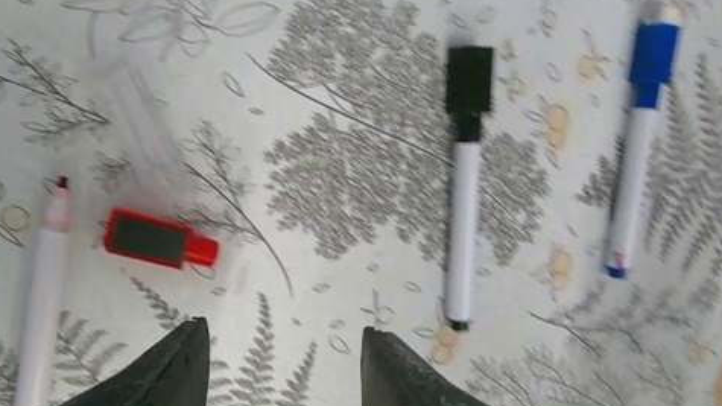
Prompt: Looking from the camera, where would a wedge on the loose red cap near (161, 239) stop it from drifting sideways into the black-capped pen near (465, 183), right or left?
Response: Right

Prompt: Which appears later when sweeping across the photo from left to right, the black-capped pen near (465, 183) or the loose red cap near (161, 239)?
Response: The black-capped pen

